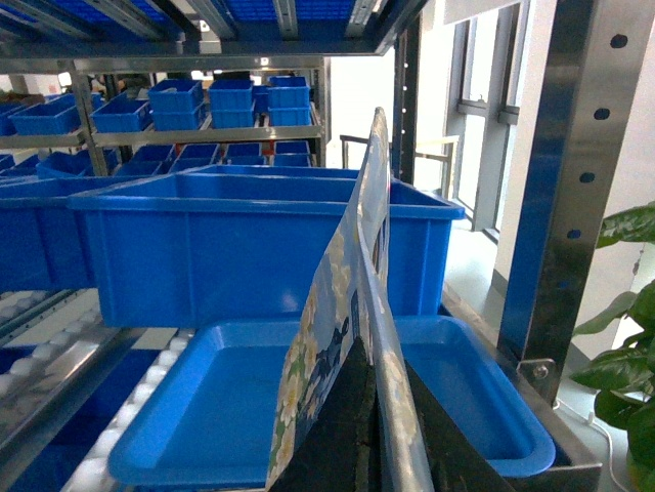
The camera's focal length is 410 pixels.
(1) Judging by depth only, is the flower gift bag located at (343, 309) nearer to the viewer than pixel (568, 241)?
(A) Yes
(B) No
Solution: (A) Yes
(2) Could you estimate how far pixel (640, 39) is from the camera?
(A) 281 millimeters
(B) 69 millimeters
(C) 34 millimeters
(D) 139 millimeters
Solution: (A) 281 millimeters
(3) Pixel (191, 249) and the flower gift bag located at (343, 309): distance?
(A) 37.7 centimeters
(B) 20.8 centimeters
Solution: (A) 37.7 centimeters
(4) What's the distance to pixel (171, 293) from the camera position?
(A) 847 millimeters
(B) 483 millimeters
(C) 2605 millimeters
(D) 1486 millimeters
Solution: (B) 483 millimeters
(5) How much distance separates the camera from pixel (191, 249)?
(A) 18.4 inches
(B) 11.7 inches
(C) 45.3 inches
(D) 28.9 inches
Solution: (A) 18.4 inches
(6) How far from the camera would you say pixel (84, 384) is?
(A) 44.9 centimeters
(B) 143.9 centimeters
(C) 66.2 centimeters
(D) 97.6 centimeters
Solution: (A) 44.9 centimeters
